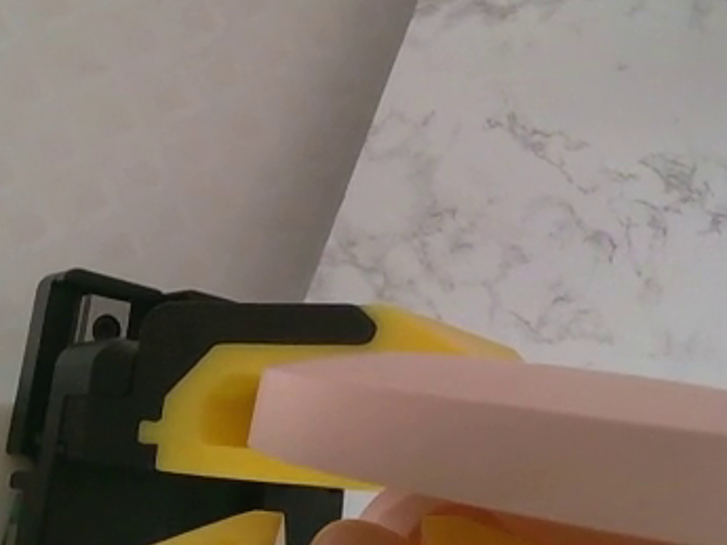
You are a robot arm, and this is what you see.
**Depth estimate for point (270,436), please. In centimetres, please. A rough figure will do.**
7 centimetres

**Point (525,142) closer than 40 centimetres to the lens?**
no

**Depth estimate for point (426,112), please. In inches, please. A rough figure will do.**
26 inches

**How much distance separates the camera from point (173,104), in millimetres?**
673 millimetres

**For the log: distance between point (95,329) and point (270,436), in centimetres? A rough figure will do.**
9 centimetres

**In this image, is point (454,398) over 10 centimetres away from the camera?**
no

